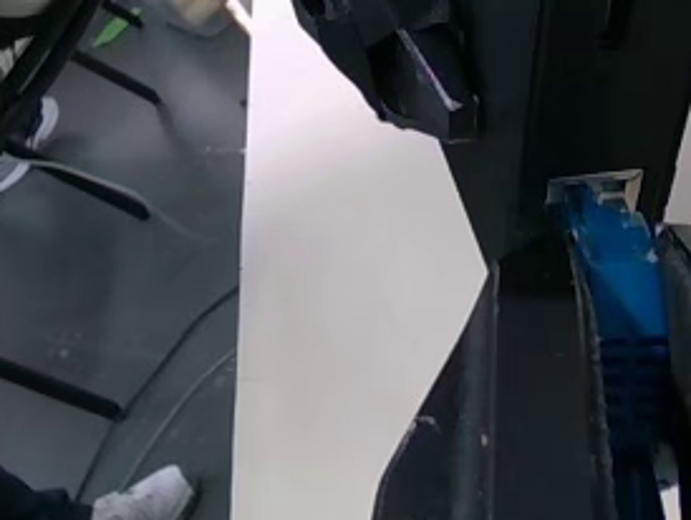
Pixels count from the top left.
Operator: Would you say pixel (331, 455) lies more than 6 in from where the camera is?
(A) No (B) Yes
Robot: B
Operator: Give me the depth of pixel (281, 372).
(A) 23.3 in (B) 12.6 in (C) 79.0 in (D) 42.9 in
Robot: B
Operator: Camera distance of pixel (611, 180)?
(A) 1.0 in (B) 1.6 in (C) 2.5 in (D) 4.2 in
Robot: D
